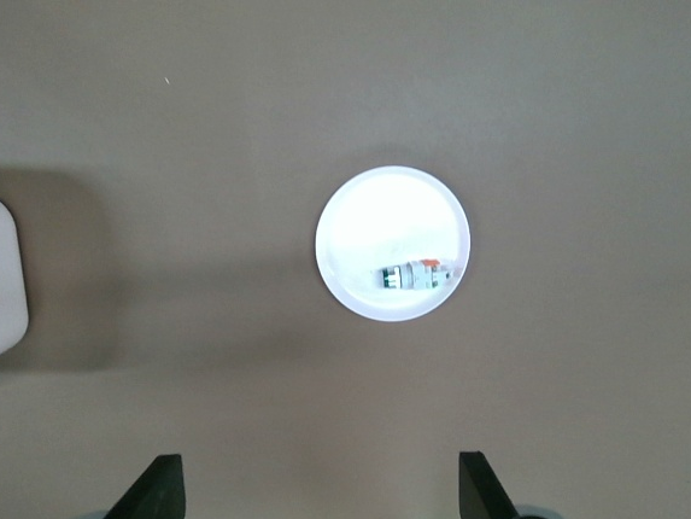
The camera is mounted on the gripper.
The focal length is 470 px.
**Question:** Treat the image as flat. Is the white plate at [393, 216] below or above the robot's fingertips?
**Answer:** The white plate at [393, 216] appears above the robot's fingertips in the image.

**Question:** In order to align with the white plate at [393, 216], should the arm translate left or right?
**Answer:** The white plate at [393, 216]? right.

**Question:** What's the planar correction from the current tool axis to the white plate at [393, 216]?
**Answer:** The gripper should go 64 millimetres right and 103 millimetres up.

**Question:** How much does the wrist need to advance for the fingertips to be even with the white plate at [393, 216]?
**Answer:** 412 millimetres forward.

